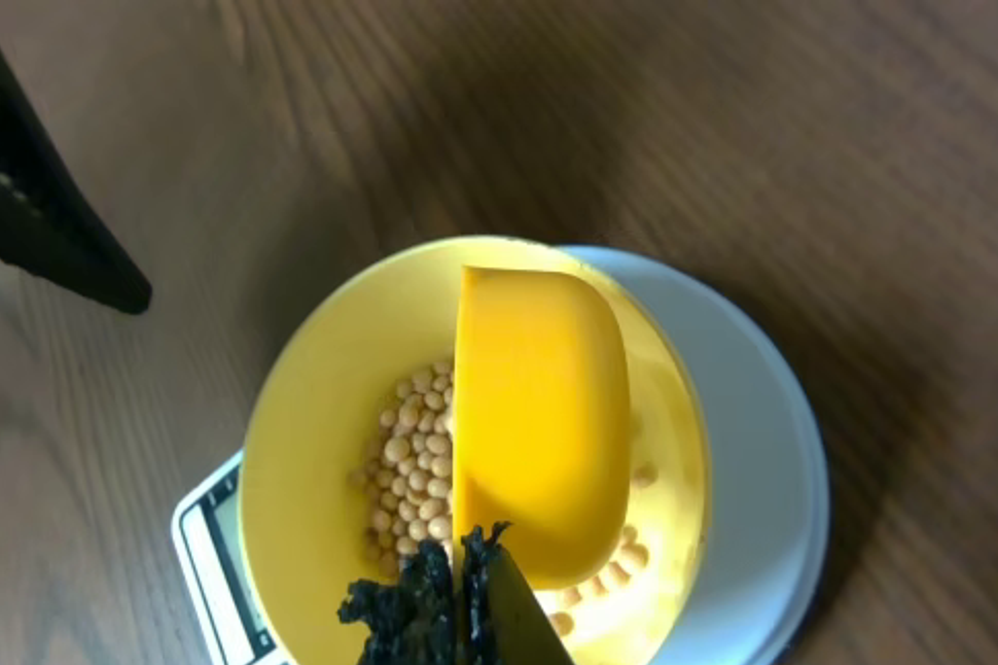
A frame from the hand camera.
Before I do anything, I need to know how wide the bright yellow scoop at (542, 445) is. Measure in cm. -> 3.1 cm
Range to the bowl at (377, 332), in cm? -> 19.1 cm
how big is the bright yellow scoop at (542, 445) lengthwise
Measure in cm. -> 5.7 cm
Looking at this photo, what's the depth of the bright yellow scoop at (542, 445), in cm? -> 11.3 cm
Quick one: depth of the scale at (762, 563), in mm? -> 166 mm
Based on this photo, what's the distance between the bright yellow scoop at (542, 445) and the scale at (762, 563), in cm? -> 9.0 cm
